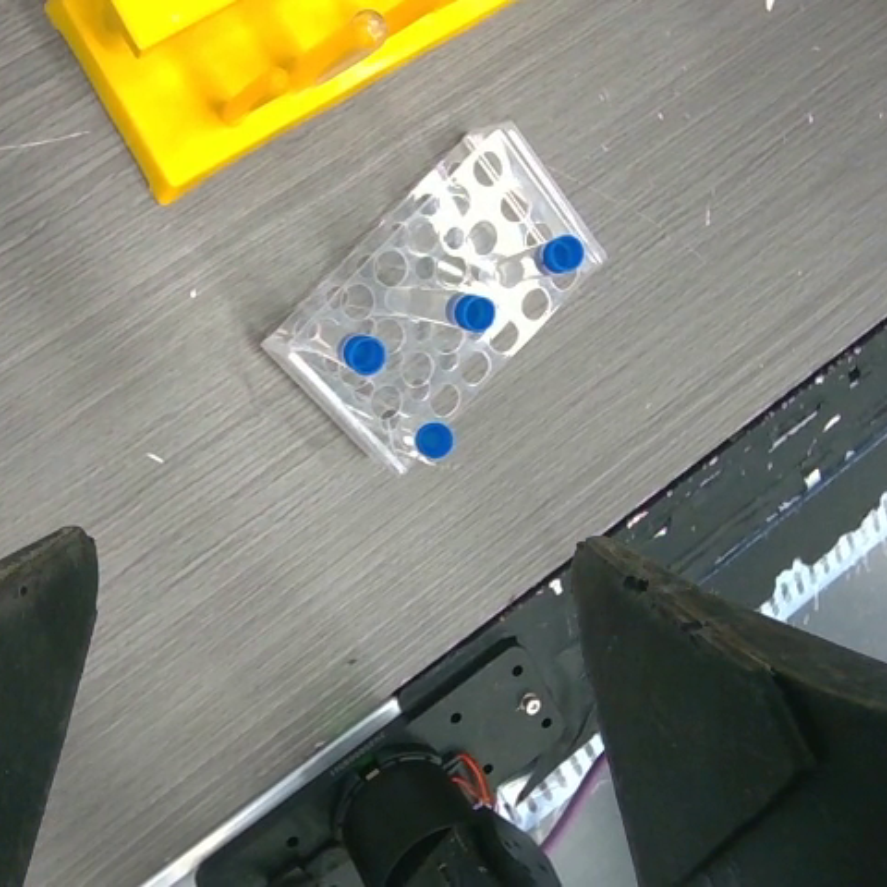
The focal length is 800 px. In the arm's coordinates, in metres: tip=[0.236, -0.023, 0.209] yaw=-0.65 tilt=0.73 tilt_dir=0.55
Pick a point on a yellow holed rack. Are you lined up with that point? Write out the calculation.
Yellow holed rack: at (211, 72)
Spot straight below the gripper: (189, 401)
Offset right in the picture ≈ 0.011 m
Offset up in the picture ≈ 0.125 m
Picture right, in the arm's axes = (cos(yaw), sin(yaw)) = (cos(-0.65), sin(-0.65)) = (0.796, -0.605)
Picture up, in the arm's axes = (-sin(yaw), cos(yaw)) = (0.605, 0.796)
Move = offset right × picture right + offset up × picture up = 0.011 × (0.796, -0.605) + 0.125 × (0.605, 0.796) = (0.084, 0.093) m
Target = tip + move = (0.236, -0.023) + (0.084, 0.093) = (0.320, 0.070) m
Length of the move = √(0.084² + 0.093²) = 0.125 m
Lined up (within 0.02 m)? 0.125 ≥ 0.02, so no
